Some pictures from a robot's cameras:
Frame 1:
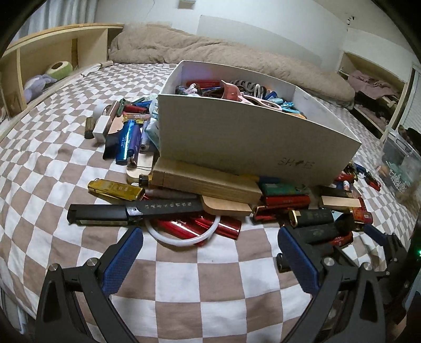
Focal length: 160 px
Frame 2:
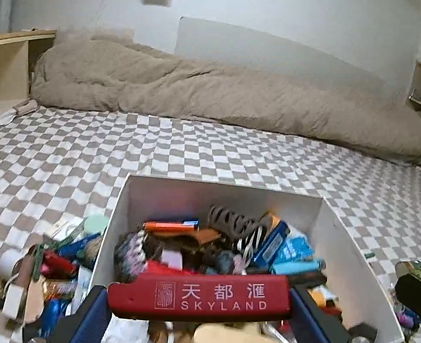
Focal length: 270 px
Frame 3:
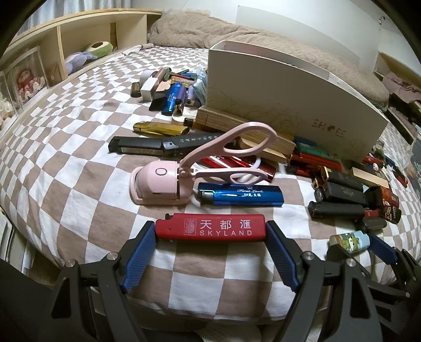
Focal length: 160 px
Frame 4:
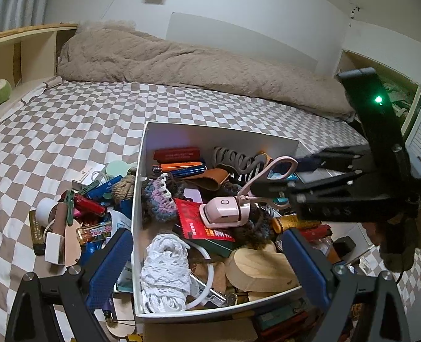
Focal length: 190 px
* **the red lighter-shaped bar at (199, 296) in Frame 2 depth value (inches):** 4
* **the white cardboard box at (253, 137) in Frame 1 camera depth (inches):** 6
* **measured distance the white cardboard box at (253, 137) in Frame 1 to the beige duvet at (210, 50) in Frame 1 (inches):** 38
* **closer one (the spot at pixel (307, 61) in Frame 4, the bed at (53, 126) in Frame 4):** bed at (53, 126) in Frame 4
